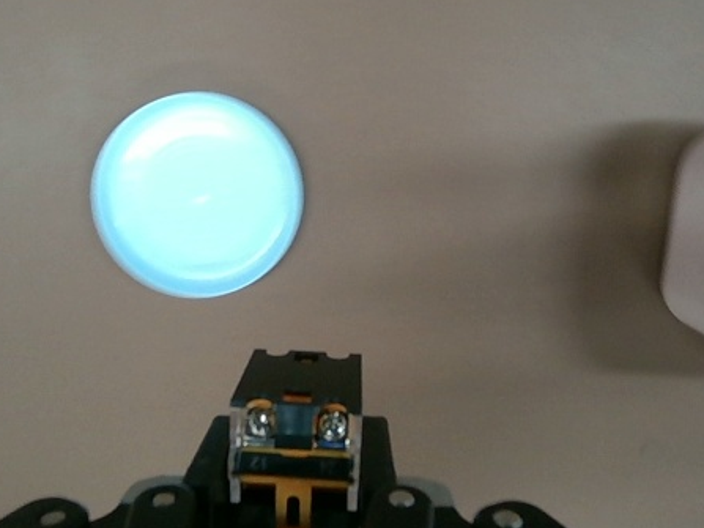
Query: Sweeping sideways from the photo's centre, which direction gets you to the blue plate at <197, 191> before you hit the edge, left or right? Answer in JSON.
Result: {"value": "left"}
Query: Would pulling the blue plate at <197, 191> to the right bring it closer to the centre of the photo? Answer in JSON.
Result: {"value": "yes"}
